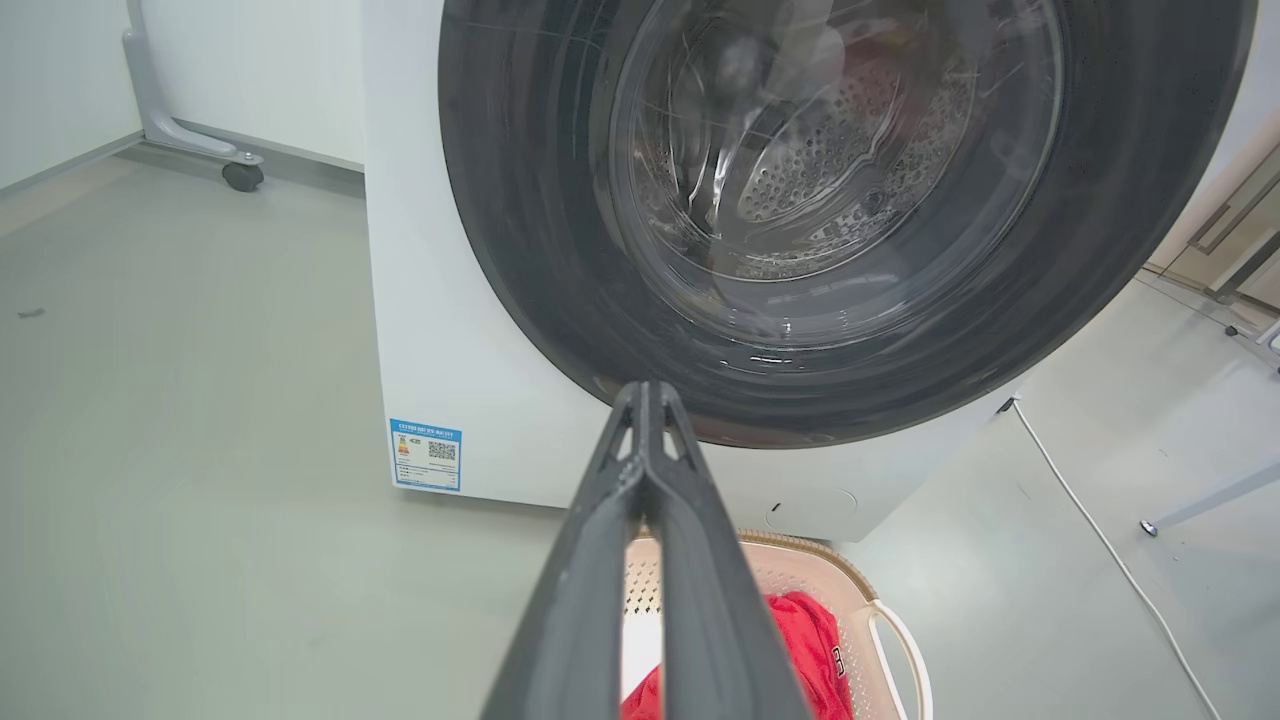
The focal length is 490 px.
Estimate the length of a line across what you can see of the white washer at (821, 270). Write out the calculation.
Real span ≈ 51.7 cm
Opposite edges: (373, 270), (1135, 270)
Apparent span = 1135 − 373 = 762 px
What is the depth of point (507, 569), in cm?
50.0
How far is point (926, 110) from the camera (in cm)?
32.3
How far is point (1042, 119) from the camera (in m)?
0.289
